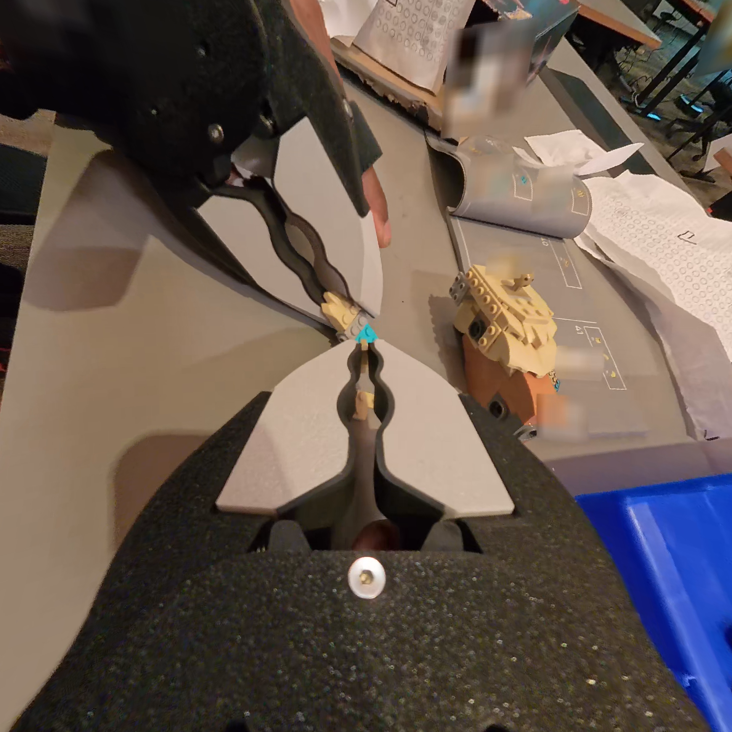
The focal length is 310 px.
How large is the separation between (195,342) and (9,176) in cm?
29.0

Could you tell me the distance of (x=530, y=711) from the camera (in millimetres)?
38

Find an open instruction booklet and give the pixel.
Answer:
(515, 206)

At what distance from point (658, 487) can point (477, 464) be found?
10.8 cm

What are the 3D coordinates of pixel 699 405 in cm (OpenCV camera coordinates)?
(26.7, 3.1, 24.6)

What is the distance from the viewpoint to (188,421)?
14.3cm

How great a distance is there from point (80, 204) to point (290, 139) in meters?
0.139

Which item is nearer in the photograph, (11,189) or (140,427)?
(140,427)

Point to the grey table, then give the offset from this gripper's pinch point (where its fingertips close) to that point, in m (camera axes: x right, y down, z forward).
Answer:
(119, 356), offset (-0.117, 0.005, 0.002)

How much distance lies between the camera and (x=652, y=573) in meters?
0.123

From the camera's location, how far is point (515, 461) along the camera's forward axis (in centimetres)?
7.5

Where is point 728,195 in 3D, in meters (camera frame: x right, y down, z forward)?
(1.419, -0.668, 1.202)

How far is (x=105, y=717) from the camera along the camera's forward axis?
3.7 cm

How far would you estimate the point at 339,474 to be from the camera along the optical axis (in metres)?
0.071

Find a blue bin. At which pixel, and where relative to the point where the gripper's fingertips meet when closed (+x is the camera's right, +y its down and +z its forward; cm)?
(673, 574), offset (12.5, 9.4, -2.0)

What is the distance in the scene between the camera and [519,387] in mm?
157

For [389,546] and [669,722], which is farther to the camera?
[389,546]

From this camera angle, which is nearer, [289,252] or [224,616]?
[224,616]

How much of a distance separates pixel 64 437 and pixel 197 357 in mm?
59

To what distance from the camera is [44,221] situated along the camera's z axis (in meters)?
0.161
